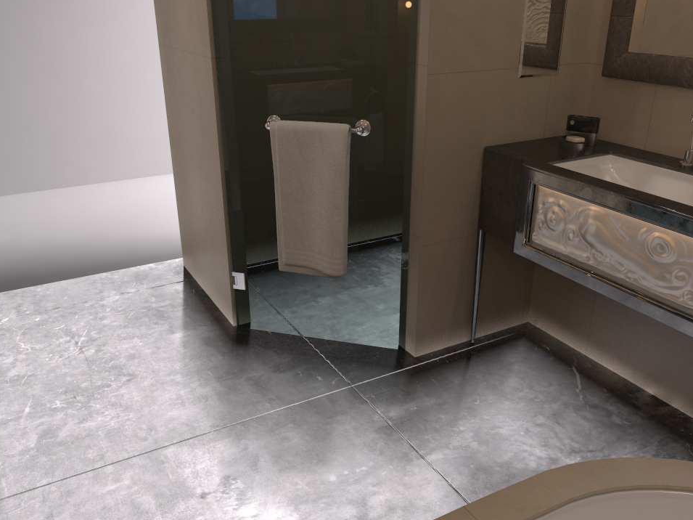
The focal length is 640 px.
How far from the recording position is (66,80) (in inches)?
187

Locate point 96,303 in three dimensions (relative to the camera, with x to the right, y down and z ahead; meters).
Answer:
(-1.22, 0.21, 3.15)

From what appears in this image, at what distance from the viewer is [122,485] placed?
1.99 meters

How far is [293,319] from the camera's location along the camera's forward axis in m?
5.44

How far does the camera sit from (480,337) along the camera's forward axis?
9.25ft

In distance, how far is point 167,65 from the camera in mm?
3046

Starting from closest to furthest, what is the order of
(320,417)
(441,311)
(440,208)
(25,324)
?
1. (320,417)
2. (440,208)
3. (441,311)
4. (25,324)

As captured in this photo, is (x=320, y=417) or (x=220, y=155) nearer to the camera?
(x=320, y=417)

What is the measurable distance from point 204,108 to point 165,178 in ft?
8.88

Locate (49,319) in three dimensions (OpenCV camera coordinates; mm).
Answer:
(-1373, 277, 2989)

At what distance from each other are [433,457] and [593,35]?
1717mm

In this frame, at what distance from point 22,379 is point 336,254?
1.33 metres

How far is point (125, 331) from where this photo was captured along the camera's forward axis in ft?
9.46

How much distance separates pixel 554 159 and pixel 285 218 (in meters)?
1.04

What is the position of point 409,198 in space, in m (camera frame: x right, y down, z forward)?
(0.47, -0.46, 4.79)

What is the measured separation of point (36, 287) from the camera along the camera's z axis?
3309 millimetres

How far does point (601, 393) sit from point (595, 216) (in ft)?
2.56

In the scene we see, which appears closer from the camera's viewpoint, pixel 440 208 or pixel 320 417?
pixel 320 417

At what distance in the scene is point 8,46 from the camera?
450 cm

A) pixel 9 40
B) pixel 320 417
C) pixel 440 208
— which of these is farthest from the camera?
pixel 9 40

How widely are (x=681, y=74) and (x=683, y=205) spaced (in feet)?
2.16

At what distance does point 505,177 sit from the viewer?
2382mm

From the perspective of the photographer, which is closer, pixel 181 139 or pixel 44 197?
pixel 181 139
